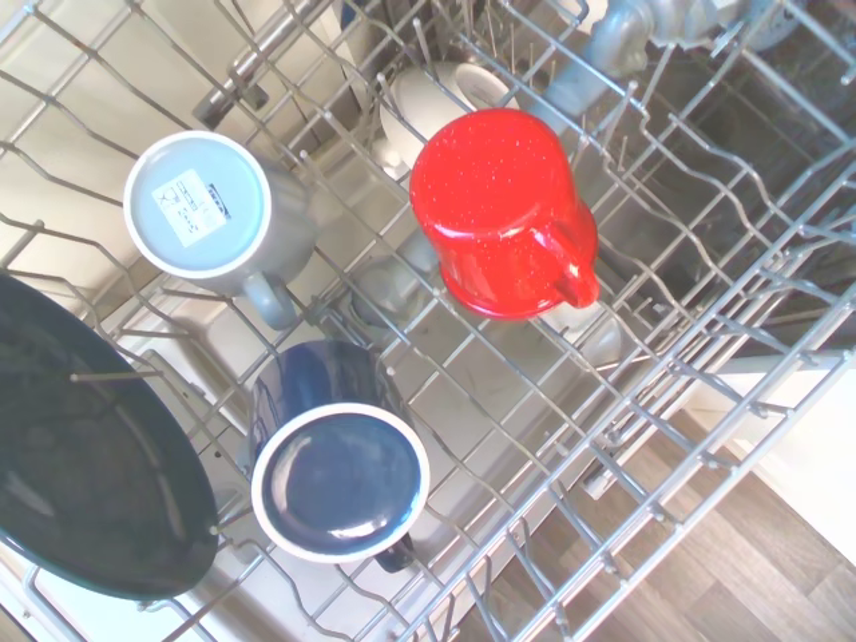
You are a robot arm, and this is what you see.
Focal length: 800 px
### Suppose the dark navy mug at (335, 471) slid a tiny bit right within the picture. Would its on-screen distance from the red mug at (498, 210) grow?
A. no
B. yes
A

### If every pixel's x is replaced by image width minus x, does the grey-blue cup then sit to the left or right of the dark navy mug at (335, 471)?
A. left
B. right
B

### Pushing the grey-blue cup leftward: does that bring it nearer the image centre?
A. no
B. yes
A

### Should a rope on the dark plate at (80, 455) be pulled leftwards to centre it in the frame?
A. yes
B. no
B

